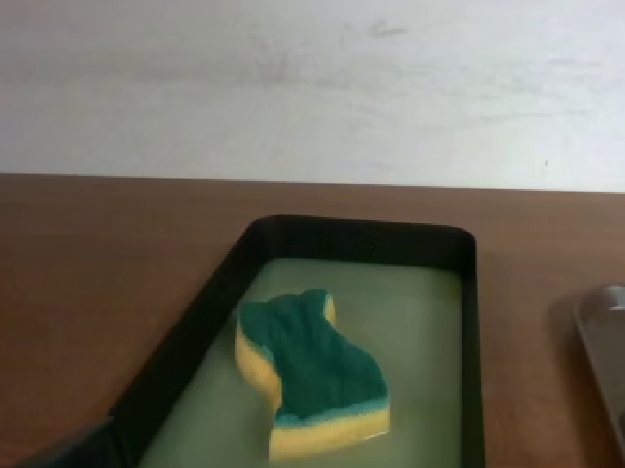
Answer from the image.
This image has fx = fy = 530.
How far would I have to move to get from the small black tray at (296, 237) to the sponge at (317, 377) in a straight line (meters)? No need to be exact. Looks like 0.19 m.
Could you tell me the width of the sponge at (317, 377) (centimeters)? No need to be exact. Somewhere near 7 cm.
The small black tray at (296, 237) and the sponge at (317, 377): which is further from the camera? The small black tray, by depth.
